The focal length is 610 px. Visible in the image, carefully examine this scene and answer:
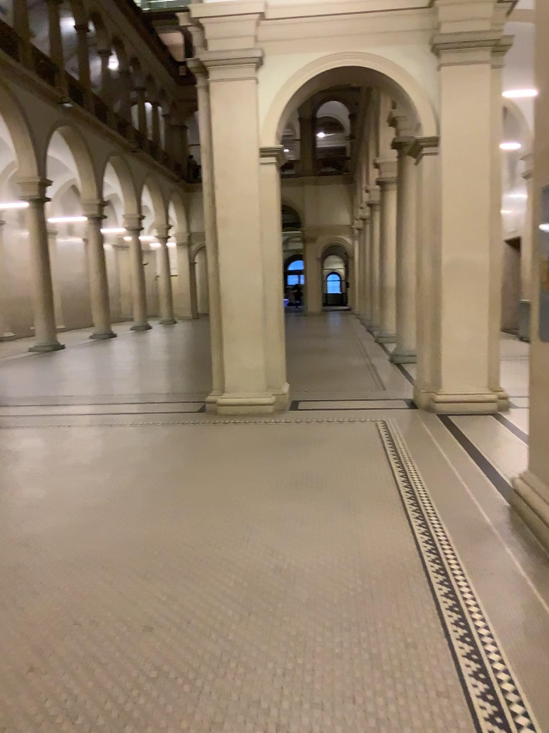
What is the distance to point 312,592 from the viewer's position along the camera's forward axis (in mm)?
3068

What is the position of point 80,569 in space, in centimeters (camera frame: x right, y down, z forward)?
(-108, 118, 339)

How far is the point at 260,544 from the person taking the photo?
366 centimetres

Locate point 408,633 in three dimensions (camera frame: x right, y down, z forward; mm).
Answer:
(603, 1218, 2701)

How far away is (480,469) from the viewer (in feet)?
15.9

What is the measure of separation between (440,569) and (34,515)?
2.73m

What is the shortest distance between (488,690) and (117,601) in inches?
69.2

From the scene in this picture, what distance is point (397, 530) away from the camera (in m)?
3.80

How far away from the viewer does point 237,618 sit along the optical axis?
285 centimetres

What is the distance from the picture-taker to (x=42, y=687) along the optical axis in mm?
2385

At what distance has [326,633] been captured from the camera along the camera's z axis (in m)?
2.72

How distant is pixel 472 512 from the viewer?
13.3 ft

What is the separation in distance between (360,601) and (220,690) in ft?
2.92

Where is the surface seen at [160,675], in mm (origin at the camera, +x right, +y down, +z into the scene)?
(-456, 1276, 2447)

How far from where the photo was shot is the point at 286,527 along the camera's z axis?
3.90 metres
